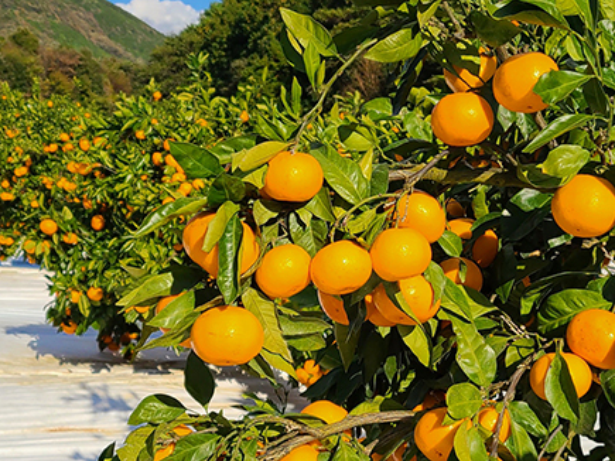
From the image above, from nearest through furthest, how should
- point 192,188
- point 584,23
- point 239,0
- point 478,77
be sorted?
point 584,23, point 478,77, point 192,188, point 239,0

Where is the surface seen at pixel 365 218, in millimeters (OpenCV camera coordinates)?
(44, -9, 466)

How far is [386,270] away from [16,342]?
3776mm

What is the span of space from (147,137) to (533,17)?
8.82 ft

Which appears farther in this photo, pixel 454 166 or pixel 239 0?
pixel 239 0

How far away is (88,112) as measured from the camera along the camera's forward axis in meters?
4.48

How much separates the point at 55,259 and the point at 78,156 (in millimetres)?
569

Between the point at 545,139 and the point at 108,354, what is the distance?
3.79 m

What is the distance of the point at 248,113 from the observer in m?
3.01

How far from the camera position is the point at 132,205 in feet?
9.22

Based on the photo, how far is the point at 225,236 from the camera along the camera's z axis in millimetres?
436

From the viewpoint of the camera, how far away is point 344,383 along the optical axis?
0.75 m

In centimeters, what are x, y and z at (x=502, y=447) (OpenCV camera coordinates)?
(17, 19, 53)

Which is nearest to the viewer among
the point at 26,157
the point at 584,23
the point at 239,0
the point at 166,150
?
the point at 584,23

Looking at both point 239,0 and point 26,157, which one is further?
point 239,0

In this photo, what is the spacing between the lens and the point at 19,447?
2521 millimetres

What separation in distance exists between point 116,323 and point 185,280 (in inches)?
121

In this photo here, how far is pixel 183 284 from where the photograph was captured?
525mm

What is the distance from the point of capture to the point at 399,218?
0.48m

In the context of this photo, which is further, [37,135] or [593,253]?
[37,135]

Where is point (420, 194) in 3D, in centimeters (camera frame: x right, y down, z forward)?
(10, -3, 51)

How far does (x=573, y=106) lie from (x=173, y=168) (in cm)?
236

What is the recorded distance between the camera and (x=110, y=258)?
9.74 ft
